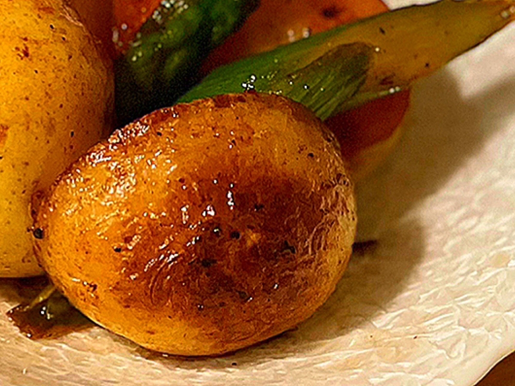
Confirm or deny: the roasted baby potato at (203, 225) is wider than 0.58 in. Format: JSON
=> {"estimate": true}
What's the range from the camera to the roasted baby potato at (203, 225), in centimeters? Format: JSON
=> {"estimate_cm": 22.9}
